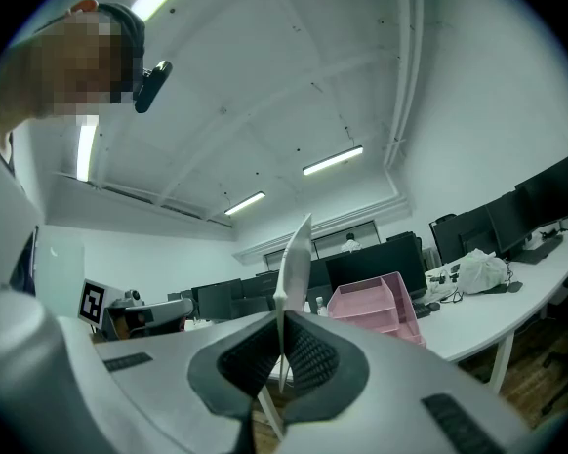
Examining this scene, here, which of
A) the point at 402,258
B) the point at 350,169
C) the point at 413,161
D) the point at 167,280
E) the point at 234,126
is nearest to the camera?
the point at 402,258

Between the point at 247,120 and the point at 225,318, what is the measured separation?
2496 mm

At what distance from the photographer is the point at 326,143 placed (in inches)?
109.33

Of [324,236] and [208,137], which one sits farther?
[324,236]

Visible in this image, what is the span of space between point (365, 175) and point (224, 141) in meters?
3.271

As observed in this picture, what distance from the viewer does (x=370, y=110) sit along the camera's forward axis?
207.4cm

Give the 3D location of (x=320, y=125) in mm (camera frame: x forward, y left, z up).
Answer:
(2354, -657, 1859)

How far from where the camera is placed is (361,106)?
2.003 m

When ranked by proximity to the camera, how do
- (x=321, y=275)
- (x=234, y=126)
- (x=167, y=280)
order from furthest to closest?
(x=167, y=280)
(x=234, y=126)
(x=321, y=275)

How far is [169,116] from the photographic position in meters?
1.485

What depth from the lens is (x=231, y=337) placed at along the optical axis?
0.069 meters

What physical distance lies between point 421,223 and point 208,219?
5.641m

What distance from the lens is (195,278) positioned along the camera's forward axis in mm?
3253

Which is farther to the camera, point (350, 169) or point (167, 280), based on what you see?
point (350, 169)

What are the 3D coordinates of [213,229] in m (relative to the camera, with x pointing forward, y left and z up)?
(4.306, 2.191, -0.080)

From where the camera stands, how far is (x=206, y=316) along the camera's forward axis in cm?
118.8

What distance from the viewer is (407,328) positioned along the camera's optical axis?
0.466m

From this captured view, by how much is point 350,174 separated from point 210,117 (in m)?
3.308

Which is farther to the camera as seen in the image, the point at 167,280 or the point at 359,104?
the point at 167,280

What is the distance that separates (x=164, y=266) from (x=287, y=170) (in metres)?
3.584

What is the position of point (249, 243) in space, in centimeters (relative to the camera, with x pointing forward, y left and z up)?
(462.6, 111.3, -53.0)

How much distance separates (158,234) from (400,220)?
5.902 meters

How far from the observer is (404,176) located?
286.3cm
